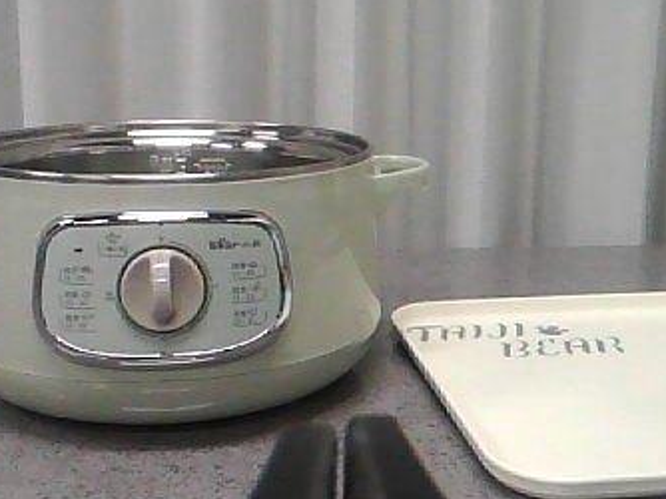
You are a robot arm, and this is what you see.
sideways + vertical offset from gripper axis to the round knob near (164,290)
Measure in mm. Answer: Left 70 millimeters, then down 112 millimeters.
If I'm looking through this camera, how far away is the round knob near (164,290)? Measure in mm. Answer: 442 millimeters.
